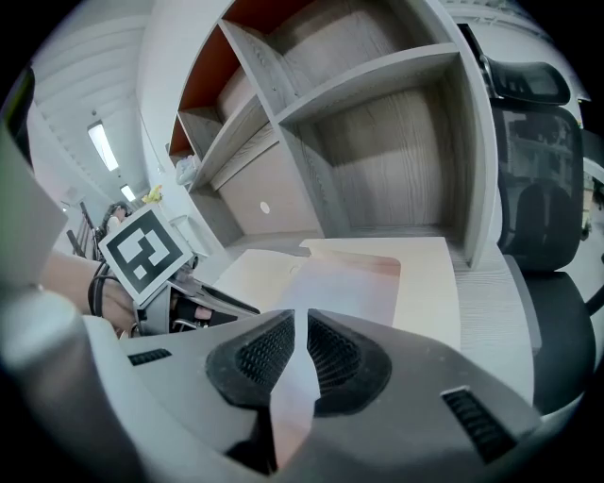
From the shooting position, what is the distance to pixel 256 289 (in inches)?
12.27

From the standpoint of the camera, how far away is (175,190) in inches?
44.46

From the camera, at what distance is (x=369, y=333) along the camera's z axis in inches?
2.56

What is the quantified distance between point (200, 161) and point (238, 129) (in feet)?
0.608

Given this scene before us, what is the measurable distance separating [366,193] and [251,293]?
349 millimetres

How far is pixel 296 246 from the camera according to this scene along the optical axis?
1.343 ft

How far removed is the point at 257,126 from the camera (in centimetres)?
28.8

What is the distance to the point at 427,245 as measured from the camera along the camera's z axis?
14.3 centimetres

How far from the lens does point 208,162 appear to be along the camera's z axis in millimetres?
352

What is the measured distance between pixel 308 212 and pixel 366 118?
285mm

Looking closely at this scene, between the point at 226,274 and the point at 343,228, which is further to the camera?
the point at 226,274

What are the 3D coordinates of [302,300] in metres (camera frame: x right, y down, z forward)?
(0.004, 0.105, 0.235)

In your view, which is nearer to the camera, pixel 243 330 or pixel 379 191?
pixel 243 330

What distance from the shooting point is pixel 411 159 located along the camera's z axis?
203 millimetres

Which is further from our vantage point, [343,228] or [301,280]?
[343,228]

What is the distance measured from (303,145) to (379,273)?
0.250 meters

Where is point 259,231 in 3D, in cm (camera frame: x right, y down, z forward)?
(-19.4, -4.1, 65.5)
